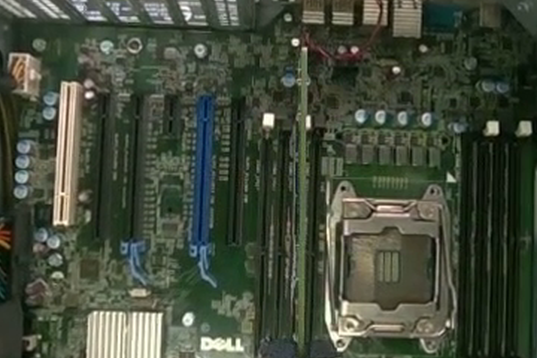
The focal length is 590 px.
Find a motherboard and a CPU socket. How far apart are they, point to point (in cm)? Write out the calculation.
Motherboard: pixel (176, 260), depth ≈ 35.8 cm
CPU socket: pixel (388, 285), depth ≈ 35.8 cm
Difference across the image ≈ 13.0 cm
Depth difference = 35.8 - 35.8 = 0.0 cm
Distance = √(difference across the image² + depth difference²) = √(13.0² + 0.0²) = 13.0 cm
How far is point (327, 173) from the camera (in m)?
0.363
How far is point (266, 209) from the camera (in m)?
0.360
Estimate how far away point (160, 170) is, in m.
0.361
